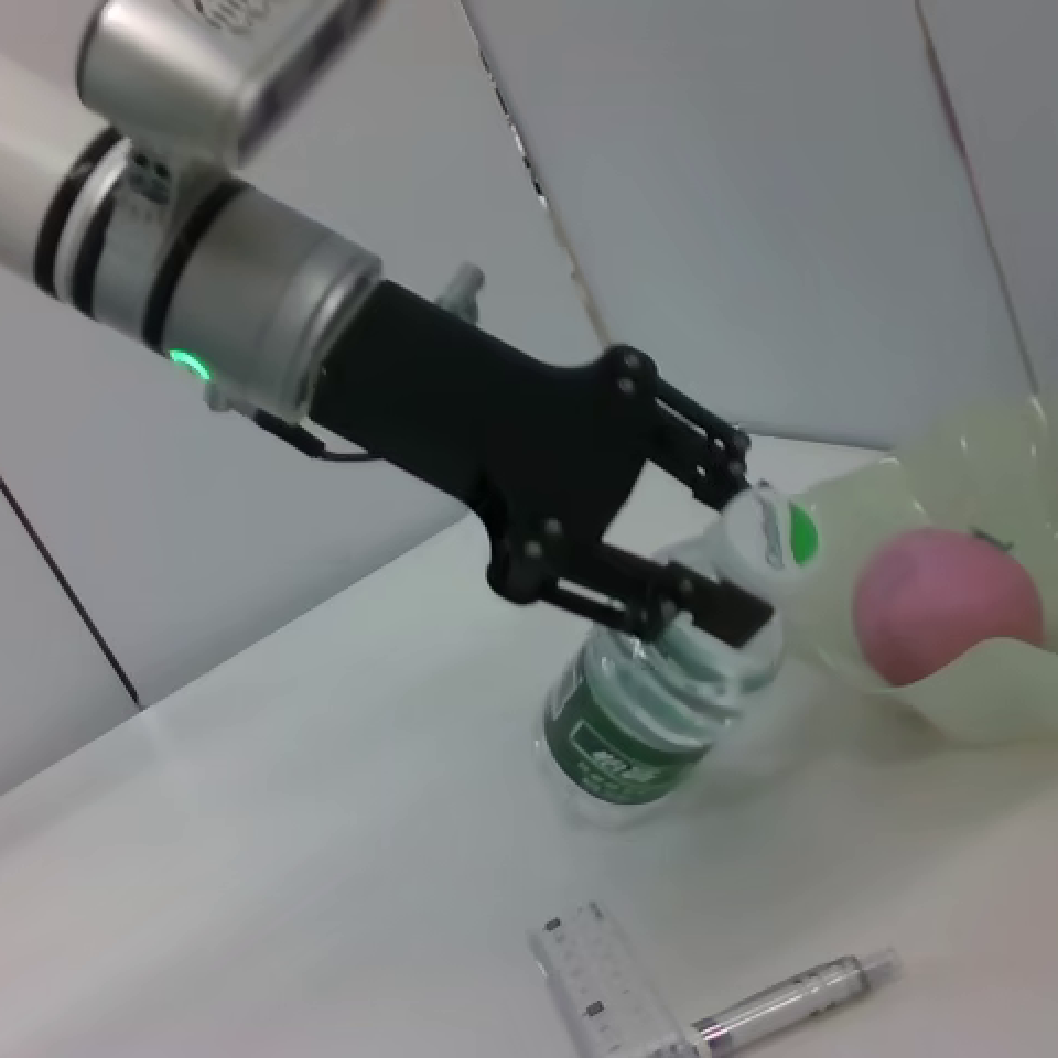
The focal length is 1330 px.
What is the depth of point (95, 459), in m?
0.850
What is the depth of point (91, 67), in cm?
31.5
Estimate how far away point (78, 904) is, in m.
0.652
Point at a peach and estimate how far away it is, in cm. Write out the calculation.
Position in the image: (948, 600)
Edge pixels: (855, 624), (1025, 572)
Apparent size = sqrt((1025 - 855)**2 + (624 - 572)**2) = 178 px
Actual size ~ 6.2 cm
Depth = focal length * actual size / apparent size = 1330 * 6.2 / 178 = 46.3 cm
